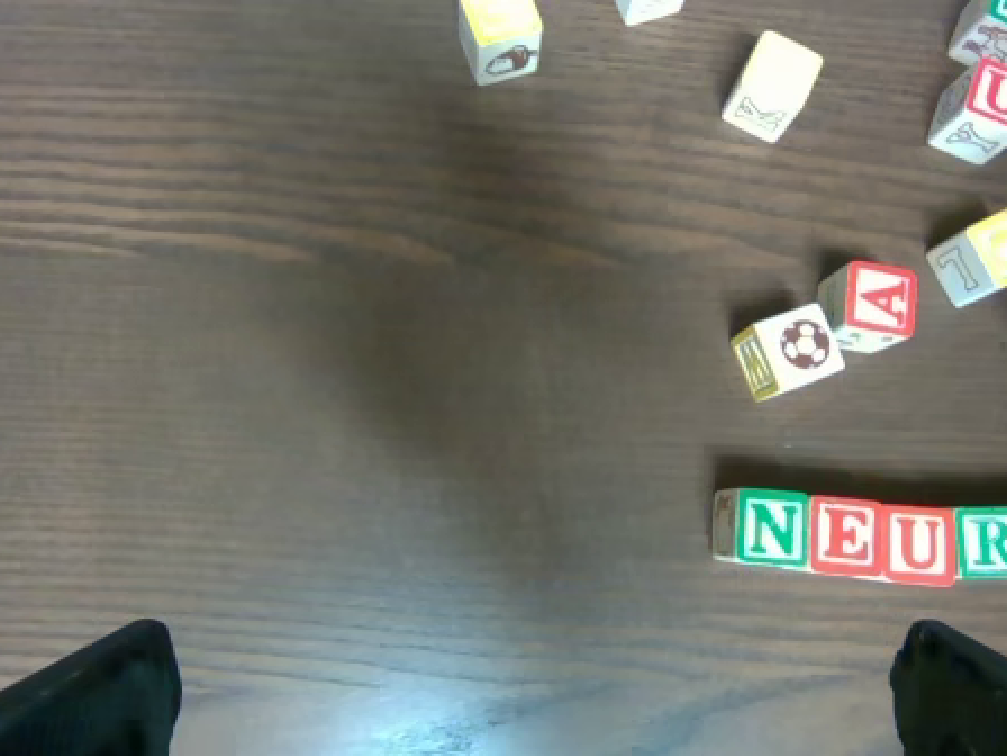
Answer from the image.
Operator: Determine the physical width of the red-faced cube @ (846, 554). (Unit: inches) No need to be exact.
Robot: roughly 1 in
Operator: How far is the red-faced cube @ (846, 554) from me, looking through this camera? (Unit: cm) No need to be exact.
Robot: Around 29 cm.
